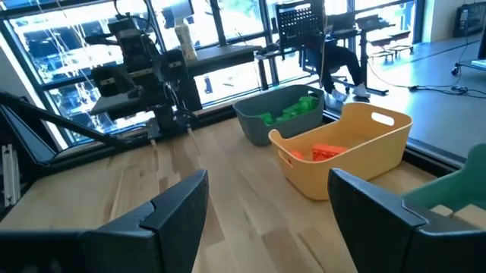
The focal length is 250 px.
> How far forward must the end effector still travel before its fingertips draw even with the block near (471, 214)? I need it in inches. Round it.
5 inches
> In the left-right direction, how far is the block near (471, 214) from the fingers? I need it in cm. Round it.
Right: 23 centimeters
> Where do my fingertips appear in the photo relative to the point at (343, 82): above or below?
Below
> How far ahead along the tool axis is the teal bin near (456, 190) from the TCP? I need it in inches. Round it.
6 inches
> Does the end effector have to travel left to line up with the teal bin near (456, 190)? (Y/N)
N
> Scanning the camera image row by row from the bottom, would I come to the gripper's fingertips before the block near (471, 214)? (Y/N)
N
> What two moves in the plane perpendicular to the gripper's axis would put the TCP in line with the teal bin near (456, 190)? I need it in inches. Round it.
Right: 10 inches, then down: 4 inches
